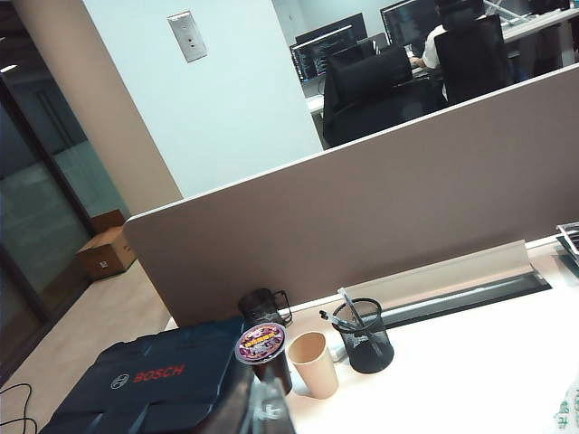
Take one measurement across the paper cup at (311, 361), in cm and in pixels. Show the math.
Actual size ≈ 11.1 cm
Endpoints: (304, 333), (320, 398)
Size in pixels = sqrt((320 - 304)^2 + (398 - 333)^2) = 67 px
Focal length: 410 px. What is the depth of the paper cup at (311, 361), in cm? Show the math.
Distance = focal length * actual size / size in pixels = 410 * 11.1 / 67 = 67.9 cm
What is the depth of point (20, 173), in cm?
338.3
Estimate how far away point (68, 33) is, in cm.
206.9
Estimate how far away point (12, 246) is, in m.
3.16
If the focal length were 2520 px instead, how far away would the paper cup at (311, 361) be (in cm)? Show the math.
Distance = focal length * actual size / size in pixels = 2520 * 11.1 / 67 = 417.5 cm
